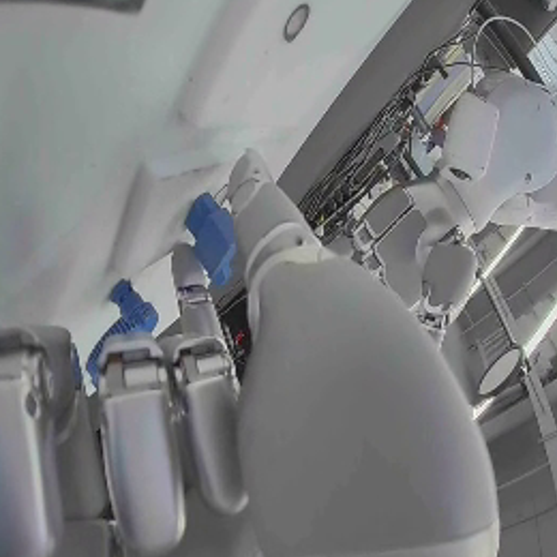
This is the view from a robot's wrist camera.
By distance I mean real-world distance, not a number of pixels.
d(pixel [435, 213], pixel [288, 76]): 18.2 cm.
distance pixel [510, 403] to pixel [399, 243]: 362.5 cm.
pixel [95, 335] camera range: 14.9 cm.
